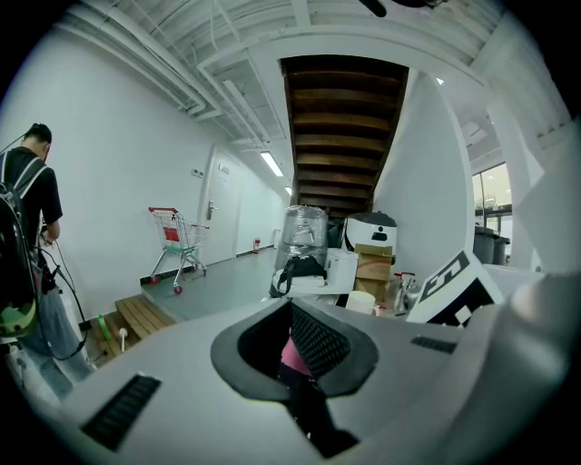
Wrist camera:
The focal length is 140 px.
### What's the z-distance of pixel (x=292, y=224) from the camera? Tell me briefly.
Maybe 149 centimeters.

### How far does the camera sit from pixel (x=314, y=255)? Tell me briefly.
Around 141 centimeters.

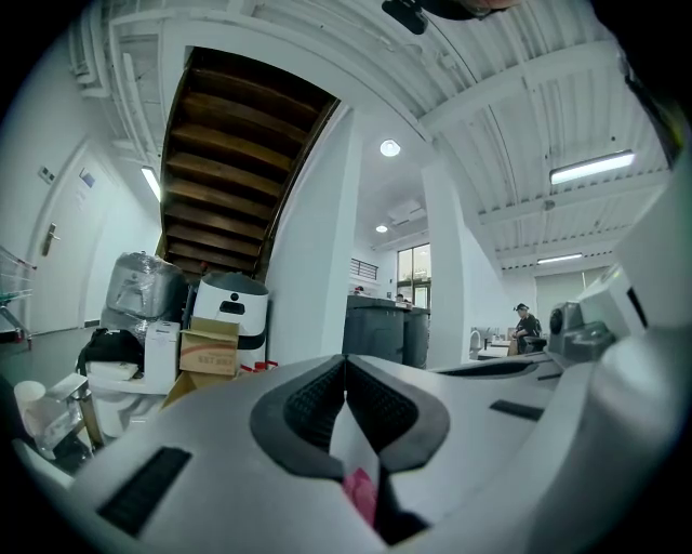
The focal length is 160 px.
### What's the z-distance of pixel (x=239, y=281) from the camera? Tell me briefly.
Maybe 103 centimeters.

### How far does the camera sit from pixel (x=359, y=247)? Tell me briefly.
Around 666 centimeters.

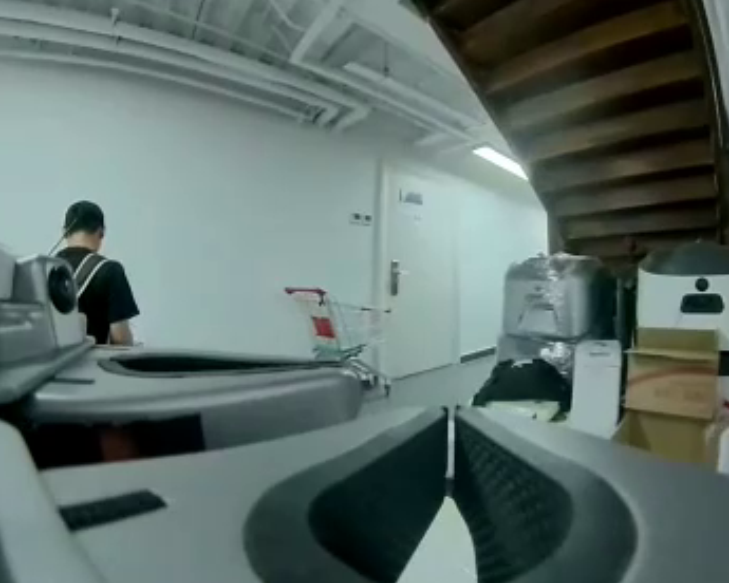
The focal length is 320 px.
### What's the z-distance of pixel (x=546, y=30) from the camera? Tell me briefly.
Maybe 111 centimeters.

### How far does the camera sit from pixel (x=263, y=115)? Tell me briefly.
Around 229 centimeters.

